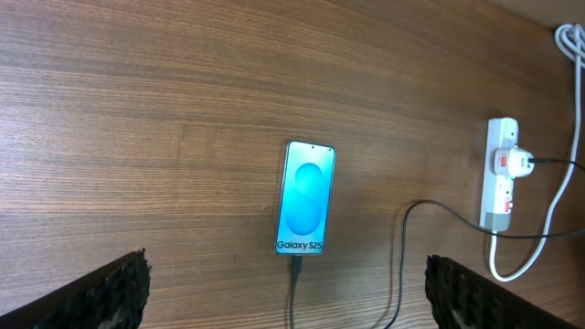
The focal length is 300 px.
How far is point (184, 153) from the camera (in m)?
0.334
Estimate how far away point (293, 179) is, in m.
0.382
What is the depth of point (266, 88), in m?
0.372
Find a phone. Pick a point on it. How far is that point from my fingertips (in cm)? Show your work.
Where the fingertips would meet: at (290, 270), depth ≈ 9.5 cm
Phone: at (309, 161), depth ≈ 38.9 cm
Ahead = object depth - fingertip depth = 38.9 - 9.5 = 29.4 cm
Right of the fingertips ≈ 2.2 cm
Down from the fingertips ≈ -3.9 cm
Straight-line distance = √(ahead² + right² + down²) = √(29.4² + 2.2² + (-3.9)²) = 29.7 cm
